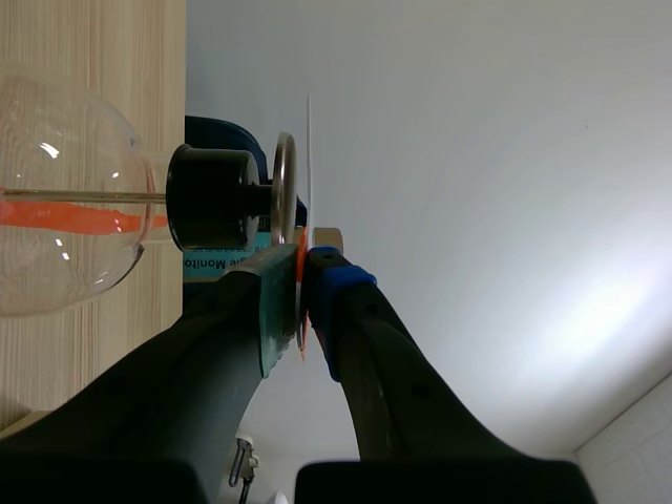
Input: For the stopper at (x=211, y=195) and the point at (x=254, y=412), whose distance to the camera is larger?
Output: The point at (x=254, y=412)
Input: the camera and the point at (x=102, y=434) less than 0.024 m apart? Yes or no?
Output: No
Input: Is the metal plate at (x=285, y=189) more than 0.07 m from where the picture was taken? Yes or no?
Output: Yes
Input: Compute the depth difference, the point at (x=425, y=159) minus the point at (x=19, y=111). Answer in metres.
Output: Roughly 0.790 m
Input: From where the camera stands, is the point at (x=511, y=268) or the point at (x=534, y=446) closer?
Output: The point at (x=511, y=268)
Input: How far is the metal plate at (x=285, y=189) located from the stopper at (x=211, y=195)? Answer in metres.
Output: Roughly 0.025 m
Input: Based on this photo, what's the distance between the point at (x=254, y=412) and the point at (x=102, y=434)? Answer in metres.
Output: Roughly 2.156 m
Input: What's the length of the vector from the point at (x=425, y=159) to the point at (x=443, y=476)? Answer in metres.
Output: Roughly 1.018 m
